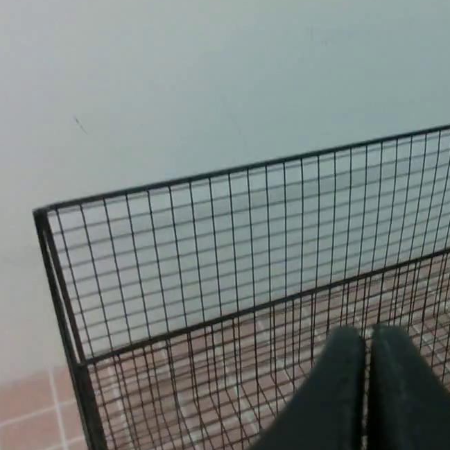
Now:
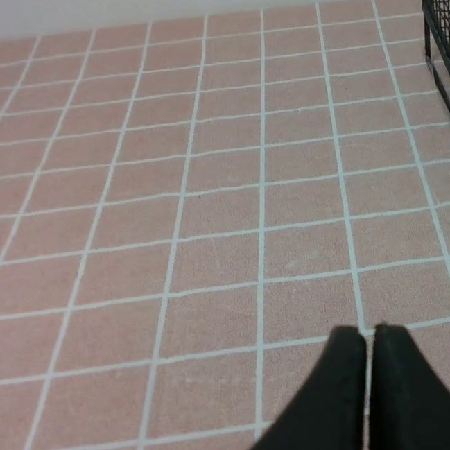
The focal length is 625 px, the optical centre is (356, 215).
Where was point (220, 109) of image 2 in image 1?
out of view
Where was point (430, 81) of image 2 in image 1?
out of view
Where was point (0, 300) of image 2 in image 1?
out of view
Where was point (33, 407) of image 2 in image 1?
out of view
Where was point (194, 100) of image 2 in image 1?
out of view
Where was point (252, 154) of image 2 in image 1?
out of view
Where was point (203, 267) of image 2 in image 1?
out of view
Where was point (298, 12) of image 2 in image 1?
out of view
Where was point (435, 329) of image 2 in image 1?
out of view
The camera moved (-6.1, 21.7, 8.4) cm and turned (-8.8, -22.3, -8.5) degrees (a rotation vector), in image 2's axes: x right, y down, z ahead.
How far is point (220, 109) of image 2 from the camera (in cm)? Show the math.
Same point in image 1: out of view, so can't triangulate
Estimated depth ≈ 44.6 cm
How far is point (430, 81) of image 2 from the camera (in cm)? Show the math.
Same point in image 1: out of view, so can't triangulate
Estimated depth ≈ 45.3 cm
